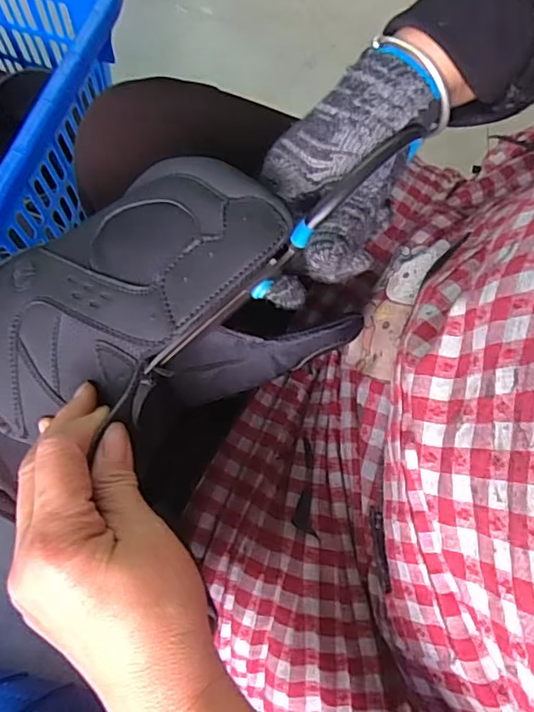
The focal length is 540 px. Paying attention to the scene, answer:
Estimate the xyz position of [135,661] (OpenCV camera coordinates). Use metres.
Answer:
(-0.051, 0.118, 0.212)

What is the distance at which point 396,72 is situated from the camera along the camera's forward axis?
274 mm

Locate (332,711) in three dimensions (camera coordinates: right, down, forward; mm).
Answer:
(36, 198, 311)

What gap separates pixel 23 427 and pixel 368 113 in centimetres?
25.7

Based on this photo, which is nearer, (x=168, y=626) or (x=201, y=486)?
(x=168, y=626)

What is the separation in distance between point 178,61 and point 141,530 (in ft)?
3.359

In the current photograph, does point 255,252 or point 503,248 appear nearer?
point 503,248

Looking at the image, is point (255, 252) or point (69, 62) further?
point (69, 62)

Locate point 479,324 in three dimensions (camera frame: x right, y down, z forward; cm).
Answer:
(7.9, -1.2, 20.5)

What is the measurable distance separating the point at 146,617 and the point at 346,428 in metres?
0.168

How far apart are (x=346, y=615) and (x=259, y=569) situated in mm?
54

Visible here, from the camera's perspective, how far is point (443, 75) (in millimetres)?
282

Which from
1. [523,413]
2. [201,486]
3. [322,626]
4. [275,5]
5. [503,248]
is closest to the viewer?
[523,413]

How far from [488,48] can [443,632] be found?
28.1 cm

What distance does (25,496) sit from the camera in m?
0.241

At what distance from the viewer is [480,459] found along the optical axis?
186mm

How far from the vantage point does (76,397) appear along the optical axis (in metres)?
0.281

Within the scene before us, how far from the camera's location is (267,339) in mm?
296

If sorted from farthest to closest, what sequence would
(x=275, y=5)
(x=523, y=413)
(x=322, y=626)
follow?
(x=275, y=5), (x=322, y=626), (x=523, y=413)

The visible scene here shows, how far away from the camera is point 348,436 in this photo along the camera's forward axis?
0.337 meters

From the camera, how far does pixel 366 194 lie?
276 millimetres

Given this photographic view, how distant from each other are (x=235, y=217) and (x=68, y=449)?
0.136 metres

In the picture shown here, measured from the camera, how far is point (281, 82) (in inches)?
42.21
